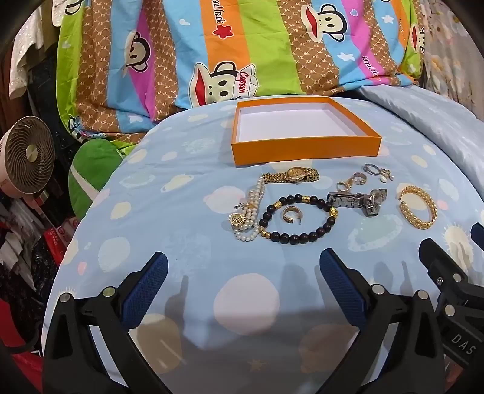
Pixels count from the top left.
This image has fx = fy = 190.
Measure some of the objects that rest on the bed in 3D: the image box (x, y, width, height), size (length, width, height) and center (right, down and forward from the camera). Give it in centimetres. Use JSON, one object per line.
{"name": "silver wristwatch", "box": [327, 189, 60, 27], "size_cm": [7.3, 2.7, 1.8], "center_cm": [11.7, 0.5, 15.1]}

